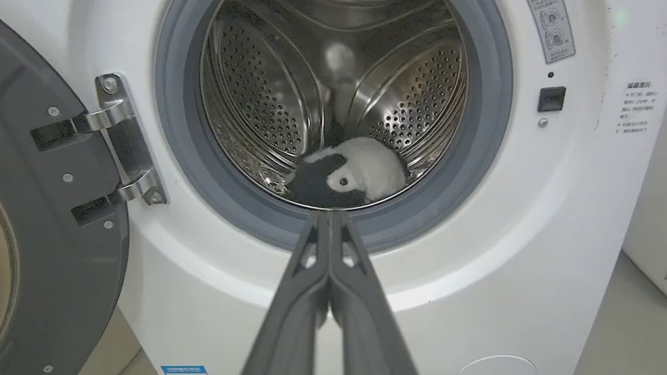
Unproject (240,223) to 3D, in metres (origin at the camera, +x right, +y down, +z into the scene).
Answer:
(-0.108, 0.043, 0.413)

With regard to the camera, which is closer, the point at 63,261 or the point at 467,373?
the point at 63,261

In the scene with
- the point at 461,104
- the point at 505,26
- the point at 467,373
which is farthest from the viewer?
the point at 467,373

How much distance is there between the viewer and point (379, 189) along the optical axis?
1.486ft

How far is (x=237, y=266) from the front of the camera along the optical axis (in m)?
0.444

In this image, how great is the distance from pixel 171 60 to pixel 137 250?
224mm

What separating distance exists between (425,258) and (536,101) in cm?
20.6

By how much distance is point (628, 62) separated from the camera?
0.952 feet

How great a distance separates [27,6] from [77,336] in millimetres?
312

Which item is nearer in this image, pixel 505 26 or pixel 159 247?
pixel 505 26

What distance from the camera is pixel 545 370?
48.0 cm

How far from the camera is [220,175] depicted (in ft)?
1.348

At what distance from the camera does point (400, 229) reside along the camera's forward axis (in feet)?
1.325

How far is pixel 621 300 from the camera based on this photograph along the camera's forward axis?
0.688 meters

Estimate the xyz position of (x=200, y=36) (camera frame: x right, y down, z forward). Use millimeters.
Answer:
(-123, -139, 333)

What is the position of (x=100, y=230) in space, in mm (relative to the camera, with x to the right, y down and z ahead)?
(-225, 42, 341)

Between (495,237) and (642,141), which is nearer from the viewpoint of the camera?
(642,141)

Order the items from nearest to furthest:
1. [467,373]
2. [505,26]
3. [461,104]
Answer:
[505,26]
[461,104]
[467,373]

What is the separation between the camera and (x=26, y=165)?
0.291m

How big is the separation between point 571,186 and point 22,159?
19.55 inches

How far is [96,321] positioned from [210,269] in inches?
5.00

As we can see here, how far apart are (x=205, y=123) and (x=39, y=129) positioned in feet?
0.497

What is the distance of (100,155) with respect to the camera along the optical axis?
0.329 metres
